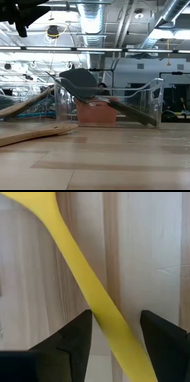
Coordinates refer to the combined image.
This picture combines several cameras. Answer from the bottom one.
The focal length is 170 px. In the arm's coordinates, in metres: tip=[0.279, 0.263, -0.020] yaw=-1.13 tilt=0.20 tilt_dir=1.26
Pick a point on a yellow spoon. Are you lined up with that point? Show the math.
Yellow spoon: pixel (85, 278)
Spot straight below the gripper: (118, 316)
Gap right in the image: about -0.019 m
Gap up in the image: about 0.026 m
Image right, in the arm's axes = (cos(yaw), sin(yaw)) = (cos(-1.13), sin(-1.13)) = (0.427, -0.904)
Image up, in the arm's axes = (-sin(yaw), cos(yaw)) = (0.904, 0.427)
Move = gap right * image right + gap up * image up = -0.019 * (0.427, -0.904) + 0.026 * (0.904, 0.427) = (0.015, 0.028) m
Target = tip + move = (0.279, 0.263) + (0.015, 0.028) = (0.294, 0.291) m
Distance to move = sqrt(0.015^2 + 0.028^2) = 0.032 m
Lined up (within 0.02 m)? 0.032 >= 0.02, so no
